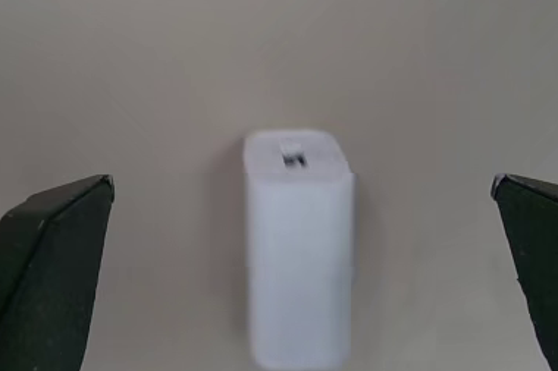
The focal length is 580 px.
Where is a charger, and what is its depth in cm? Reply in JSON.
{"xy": [300, 251], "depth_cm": 12.0}
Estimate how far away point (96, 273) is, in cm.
9.5
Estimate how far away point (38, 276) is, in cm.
7.0
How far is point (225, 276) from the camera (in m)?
0.15
